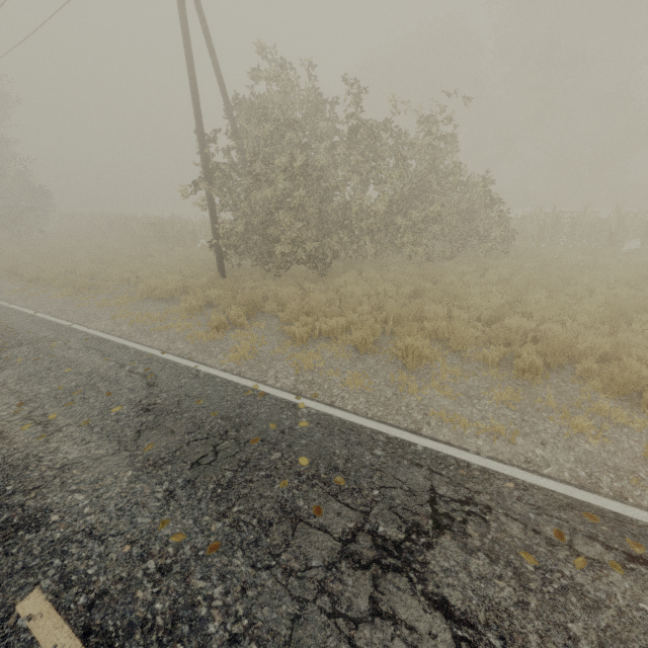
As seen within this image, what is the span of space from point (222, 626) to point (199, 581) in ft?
1.49

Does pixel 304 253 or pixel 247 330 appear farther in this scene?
pixel 304 253

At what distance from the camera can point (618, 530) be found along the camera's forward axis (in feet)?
10.8

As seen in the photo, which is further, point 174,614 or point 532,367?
point 532,367

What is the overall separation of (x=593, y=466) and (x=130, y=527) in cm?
566

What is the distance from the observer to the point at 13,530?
3.58 m

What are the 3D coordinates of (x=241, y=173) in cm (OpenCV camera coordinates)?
(-314, -572, 1232)

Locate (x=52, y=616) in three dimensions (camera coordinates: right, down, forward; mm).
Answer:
(-2373, 2550, 2828)

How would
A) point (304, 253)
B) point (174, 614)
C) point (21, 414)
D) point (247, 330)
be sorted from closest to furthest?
point (174, 614), point (21, 414), point (247, 330), point (304, 253)

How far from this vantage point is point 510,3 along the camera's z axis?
2675cm

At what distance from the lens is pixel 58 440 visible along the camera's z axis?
4.84m

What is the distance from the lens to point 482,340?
303 inches

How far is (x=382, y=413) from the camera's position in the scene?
5309 mm

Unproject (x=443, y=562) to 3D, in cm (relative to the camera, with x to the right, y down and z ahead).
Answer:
(114, 226, 307)

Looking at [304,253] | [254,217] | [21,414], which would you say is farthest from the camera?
[254,217]

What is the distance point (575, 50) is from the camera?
2522cm

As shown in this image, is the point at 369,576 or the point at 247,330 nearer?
the point at 369,576

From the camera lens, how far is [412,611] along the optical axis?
8.95 feet

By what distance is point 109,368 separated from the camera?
6.85 metres
